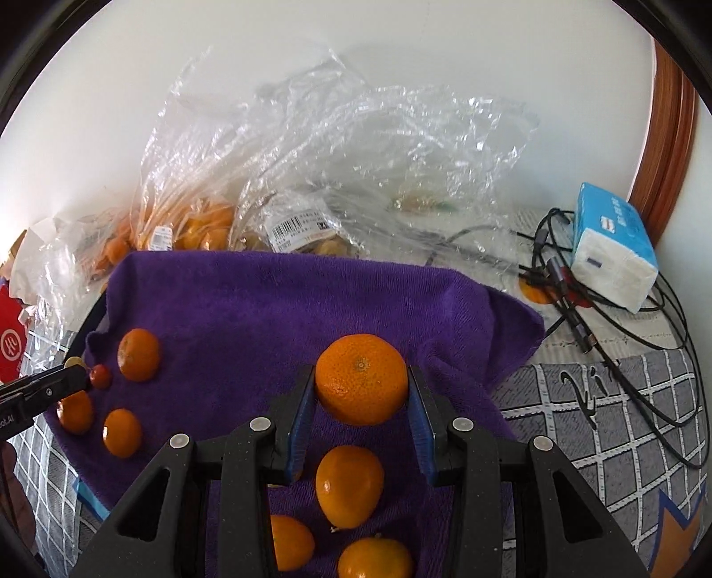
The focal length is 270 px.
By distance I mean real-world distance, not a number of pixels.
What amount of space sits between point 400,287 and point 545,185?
265 millimetres

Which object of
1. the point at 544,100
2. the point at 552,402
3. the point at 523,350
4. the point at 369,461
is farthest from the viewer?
the point at 544,100

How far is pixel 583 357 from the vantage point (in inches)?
5.84

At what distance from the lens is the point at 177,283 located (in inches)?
8.13

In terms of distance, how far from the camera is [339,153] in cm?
21.2

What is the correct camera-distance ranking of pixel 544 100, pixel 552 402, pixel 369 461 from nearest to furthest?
1. pixel 369 461
2. pixel 552 402
3. pixel 544 100

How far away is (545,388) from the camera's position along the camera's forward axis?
0.444ft

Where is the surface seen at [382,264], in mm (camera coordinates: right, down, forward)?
(13, -24, 169)

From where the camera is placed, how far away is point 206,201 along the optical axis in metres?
0.254

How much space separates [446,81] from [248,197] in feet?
0.766

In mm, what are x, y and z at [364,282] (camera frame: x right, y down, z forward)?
(2, -13, 173)

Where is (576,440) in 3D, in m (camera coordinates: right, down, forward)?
(0.129, 0.083, 0.112)

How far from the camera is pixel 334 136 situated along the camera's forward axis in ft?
0.676

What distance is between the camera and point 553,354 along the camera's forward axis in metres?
0.153

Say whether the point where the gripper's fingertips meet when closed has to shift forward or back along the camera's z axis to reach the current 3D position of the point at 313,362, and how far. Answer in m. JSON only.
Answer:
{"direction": "forward", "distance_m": 0.036}

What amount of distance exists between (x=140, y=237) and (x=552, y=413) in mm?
447

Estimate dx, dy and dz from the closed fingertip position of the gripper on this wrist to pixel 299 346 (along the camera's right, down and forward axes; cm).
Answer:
(-4.1, -0.8, 4.4)

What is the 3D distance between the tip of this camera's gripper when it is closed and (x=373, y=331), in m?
0.049

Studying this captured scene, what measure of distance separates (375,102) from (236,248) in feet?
0.552

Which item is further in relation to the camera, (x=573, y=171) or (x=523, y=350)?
(x=573, y=171)

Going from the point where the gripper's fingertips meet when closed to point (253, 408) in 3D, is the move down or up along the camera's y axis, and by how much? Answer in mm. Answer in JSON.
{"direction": "down", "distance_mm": 27}

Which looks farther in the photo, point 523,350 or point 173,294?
point 173,294

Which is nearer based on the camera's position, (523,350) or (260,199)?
(523,350)

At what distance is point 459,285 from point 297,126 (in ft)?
0.680

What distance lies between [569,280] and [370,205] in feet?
0.611

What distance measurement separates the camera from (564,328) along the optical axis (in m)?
0.166

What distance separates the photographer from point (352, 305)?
18.1 centimetres
